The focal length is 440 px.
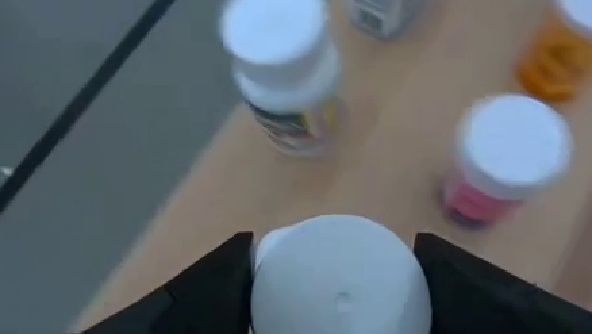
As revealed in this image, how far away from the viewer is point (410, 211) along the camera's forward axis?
23.6cm

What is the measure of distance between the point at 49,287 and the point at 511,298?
1.482 m

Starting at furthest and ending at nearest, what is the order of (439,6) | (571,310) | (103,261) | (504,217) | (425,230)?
(103,261) → (439,6) → (425,230) → (504,217) → (571,310)

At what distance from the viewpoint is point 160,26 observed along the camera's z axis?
1602 millimetres

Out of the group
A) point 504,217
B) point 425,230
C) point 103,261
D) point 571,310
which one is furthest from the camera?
point 103,261

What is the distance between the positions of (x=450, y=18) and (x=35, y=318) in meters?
1.413

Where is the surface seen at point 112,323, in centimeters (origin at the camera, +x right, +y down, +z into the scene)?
(-2.6, 2.3, 6.2)

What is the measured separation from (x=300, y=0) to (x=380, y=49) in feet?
0.368

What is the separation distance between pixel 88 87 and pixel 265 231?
1.495 metres

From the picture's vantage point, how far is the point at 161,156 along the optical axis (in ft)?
4.584

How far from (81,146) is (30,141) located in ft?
0.627

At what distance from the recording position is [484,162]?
0.162 m

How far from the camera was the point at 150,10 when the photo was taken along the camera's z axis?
5.292 ft

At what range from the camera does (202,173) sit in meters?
0.262

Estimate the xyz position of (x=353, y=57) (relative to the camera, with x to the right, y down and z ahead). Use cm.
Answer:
(3.6, -6.8, 27.5)

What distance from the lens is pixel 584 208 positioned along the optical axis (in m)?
0.363

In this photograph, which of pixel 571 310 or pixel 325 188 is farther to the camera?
pixel 325 188

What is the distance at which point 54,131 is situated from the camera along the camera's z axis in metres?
1.478

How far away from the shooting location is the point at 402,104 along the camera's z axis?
0.851 feet

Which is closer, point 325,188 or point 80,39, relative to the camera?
point 325,188

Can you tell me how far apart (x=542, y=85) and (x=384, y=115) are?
0.289 ft

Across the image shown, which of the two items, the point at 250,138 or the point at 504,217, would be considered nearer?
the point at 504,217

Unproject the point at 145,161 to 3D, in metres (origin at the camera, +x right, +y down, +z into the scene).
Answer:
(-0.480, -0.016, 1.399)
